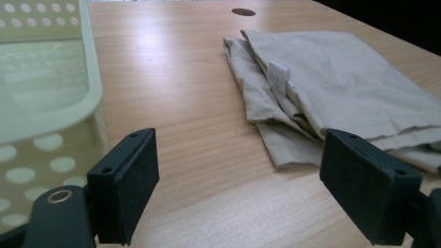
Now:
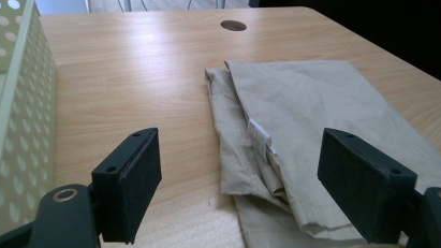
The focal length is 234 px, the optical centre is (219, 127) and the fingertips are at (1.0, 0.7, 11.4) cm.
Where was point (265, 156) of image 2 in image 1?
[284, 89]
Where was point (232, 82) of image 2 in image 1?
[249, 45]
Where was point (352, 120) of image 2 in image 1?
[357, 73]
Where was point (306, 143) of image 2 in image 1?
[317, 90]
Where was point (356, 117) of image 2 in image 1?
[361, 71]
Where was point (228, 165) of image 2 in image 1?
[252, 99]
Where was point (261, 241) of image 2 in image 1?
[284, 153]
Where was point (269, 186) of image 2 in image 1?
[289, 112]
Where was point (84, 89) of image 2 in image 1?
[116, 54]
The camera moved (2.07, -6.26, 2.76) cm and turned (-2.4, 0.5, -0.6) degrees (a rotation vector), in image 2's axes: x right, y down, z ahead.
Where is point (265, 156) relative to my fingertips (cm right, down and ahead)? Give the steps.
Match in image 1: (284, 89)
Lens distortion: small
Without the rotation = (284, 89) rotated by (2.4, -0.5, 0.6) degrees = (283, 80)
Shift in y = 80 - 156 = -76 px
Pixels from centre = 80 - 127 = -47 px
Depth = (focal length * move down - pixels from centre * move ahead) / shift = (234 * (-6.26) - (-47) * 2.76) / (-76) = (-1464.84 - (-129.72)) / (-76) = -1335.12 / (-76) = 17.6 cm
Right of the camera = (x - centre x) * depth / focal length = (265 - 219) * 17.6 / 234 = 3.5 cm
Down from the camera = (y - centre y) * depth / focal length = (156 - 127) * 17.6 / 234 = 2.2 cm
From the fingertips = (right, down, depth) - fingertips = (3.5, 2.2, 17.6) - (1.0, 0.7, 11.4) = (2.5, 1.5, 6.2) cm
Between the fingers? no
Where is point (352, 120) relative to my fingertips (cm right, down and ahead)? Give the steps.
Match in image 1: (357, 73)
Lens distortion: small
Without the rotation = (357, 73) rotated by (2.4, -0.5, 0.6) degrees = (356, 64)
Shift in y = 64 - 120 = -56 px
Pixels from centre = 64 - 127 = -63 px
Depth = (focal length * move down - pixels from centre * move ahead) / shift = (234 * (-6.26) - (-63) * 2.76) / (-56) = (-1464.84 - (-173.88)) / (-56) = -1290.96 / (-56) = 23.1 cm
Right of the camera = (x - centre x) * depth / focal length = (352 - 219) * 23.1 / 234 = 13.1 cm
Down from the camera = (y - centre y) * depth / focal length = (120 - 127) * 23.1 / 234 = -0.7 cm
From the fingertips = (right, down, depth) - fingertips = (13.1, -0.7, 23.1) - (1.0, 0.7, 11.4) = (12.1, -1.4, 11.7) cm
Between the fingers? no
